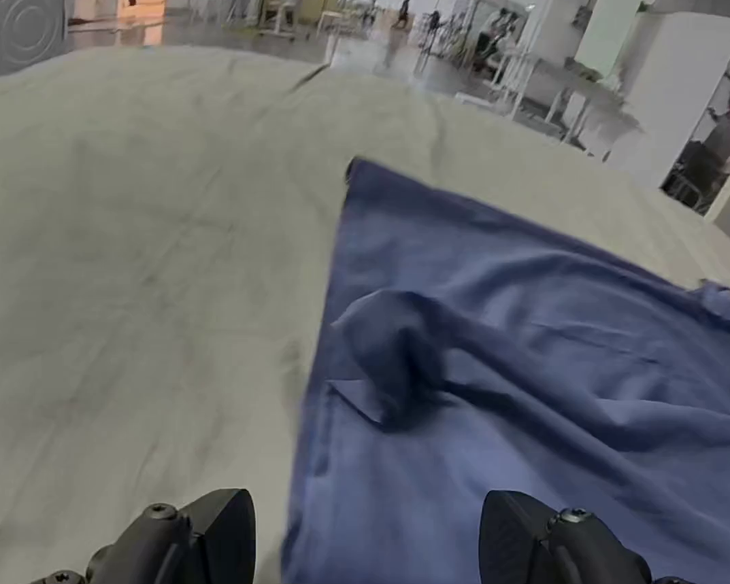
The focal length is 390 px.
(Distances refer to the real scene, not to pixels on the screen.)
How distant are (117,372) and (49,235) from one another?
128mm

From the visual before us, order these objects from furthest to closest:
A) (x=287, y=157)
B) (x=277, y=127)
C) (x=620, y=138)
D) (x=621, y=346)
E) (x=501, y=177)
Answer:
(x=620, y=138)
(x=501, y=177)
(x=277, y=127)
(x=287, y=157)
(x=621, y=346)

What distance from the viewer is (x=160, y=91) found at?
43.7cm

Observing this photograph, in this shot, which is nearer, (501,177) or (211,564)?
(211,564)

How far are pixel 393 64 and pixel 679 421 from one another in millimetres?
5088

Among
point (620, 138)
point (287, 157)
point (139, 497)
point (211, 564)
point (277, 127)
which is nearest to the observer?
point (211, 564)

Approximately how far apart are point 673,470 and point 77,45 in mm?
5518

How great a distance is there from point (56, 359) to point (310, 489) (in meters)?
0.128

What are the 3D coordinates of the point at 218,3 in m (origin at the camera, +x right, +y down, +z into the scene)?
(-2.225, -4.463, 4.623)

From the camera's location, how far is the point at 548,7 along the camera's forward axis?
4.105 meters

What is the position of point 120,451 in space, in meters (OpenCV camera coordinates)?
(-0.093, 0.058, 0.119)

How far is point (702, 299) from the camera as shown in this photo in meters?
0.354

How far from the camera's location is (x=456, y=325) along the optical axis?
0.195 metres

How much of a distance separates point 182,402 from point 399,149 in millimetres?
367

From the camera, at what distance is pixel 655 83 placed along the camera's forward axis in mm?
2358

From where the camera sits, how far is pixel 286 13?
476.9 centimetres

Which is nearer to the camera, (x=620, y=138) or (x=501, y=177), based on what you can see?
(x=501, y=177)

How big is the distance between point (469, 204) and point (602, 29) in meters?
4.463

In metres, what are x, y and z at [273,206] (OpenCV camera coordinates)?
(-0.065, -0.062, 0.267)

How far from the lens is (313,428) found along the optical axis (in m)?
0.147

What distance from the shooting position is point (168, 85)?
1.528ft

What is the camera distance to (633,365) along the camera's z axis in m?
0.240

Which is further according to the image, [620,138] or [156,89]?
[620,138]
